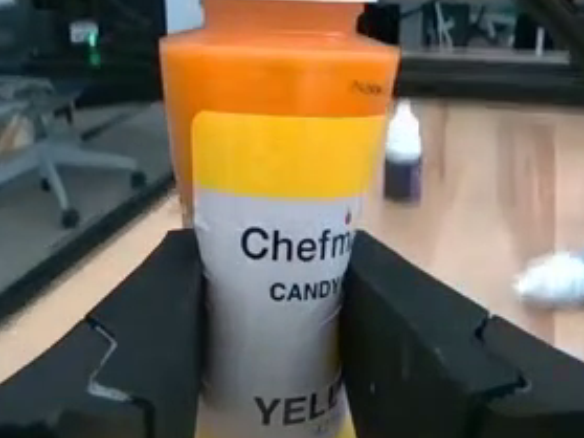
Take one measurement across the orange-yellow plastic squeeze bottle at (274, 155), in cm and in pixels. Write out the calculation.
Real span ≈ 2.8 cm
Edge pixels: (172, 155), (377, 155)
Apparent span = 377 - 172 = 205 px
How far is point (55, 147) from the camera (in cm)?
258.7
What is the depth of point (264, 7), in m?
0.086
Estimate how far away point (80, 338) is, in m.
0.071
